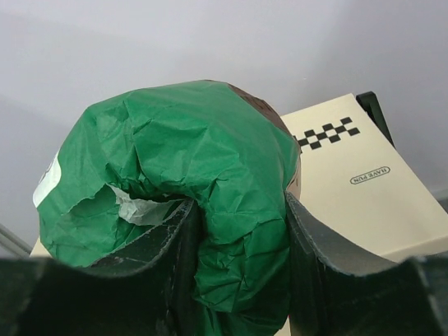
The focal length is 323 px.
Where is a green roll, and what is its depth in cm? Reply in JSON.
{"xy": [181, 169], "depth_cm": 10.8}
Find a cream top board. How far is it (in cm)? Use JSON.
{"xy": [370, 195], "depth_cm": 31.4}
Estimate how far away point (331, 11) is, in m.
0.523
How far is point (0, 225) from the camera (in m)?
0.821
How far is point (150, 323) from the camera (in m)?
0.064
